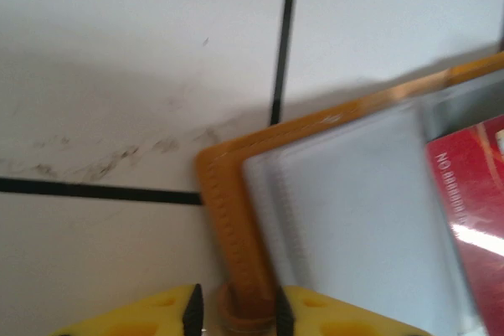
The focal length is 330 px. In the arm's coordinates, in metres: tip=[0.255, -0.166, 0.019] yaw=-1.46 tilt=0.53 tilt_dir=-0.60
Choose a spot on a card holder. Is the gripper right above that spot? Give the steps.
Card holder: pixel (227, 220)
Going straight down, the gripper lands at: (233, 293)
Error right in the picture: about -0.002 m
Error up in the picture: about 0.022 m
Picture right, in the arm's axes = (cos(yaw), sin(yaw)) = (cos(-1.46), sin(-1.46)) = (0.111, -0.994)
Picture up, in the arm's axes = (-sin(yaw), cos(yaw)) = (0.994, 0.111)
Move = error right * picture right + error up * picture up = -0.002 * (0.111, -0.994) + 0.022 * (0.994, 0.111) = (0.022, 0.004) m
Goal = tip + move = (0.255, -0.166) + (0.022, 0.004) = (0.277, -0.162) m
Distance to move = sqrt(0.022^2 + 0.004^2) = 0.022 m
Lined up (within 0.02 m)? 0.022 >= 0.02, so no
